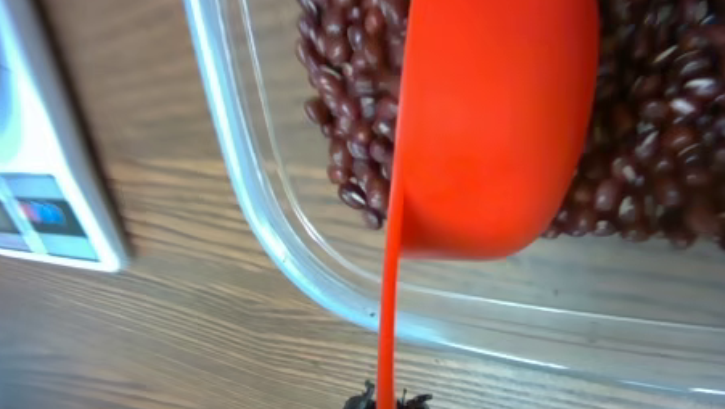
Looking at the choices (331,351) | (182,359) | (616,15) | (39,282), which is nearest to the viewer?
(616,15)

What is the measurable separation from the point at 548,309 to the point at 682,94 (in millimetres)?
92

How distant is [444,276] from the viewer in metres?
0.20

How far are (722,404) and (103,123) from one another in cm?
29.9

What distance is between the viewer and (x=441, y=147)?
9.2 cm

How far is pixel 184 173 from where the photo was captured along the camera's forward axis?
26.2cm

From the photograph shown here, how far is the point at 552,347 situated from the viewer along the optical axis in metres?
0.18

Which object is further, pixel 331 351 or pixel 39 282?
pixel 39 282

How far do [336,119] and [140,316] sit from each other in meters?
0.25

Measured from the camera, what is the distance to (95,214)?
288 mm

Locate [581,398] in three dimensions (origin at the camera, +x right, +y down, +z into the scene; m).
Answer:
(0.081, 0.072, 0.184)

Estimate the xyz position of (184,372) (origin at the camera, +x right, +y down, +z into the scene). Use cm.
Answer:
(-11.2, 10.6, 33.0)

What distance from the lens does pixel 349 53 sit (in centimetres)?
13.1

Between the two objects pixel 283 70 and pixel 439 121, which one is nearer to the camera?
pixel 439 121

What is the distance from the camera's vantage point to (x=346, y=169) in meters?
0.14

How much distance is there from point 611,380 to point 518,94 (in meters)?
0.13

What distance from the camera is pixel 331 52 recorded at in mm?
131

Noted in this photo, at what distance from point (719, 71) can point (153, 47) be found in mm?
220

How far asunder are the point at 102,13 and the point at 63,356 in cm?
29.1

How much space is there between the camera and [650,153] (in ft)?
0.38

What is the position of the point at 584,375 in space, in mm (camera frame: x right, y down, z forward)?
(80, 62, 180)

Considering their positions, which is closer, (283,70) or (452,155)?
(452,155)

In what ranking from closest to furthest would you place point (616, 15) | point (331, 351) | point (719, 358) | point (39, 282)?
point (616, 15), point (719, 358), point (331, 351), point (39, 282)
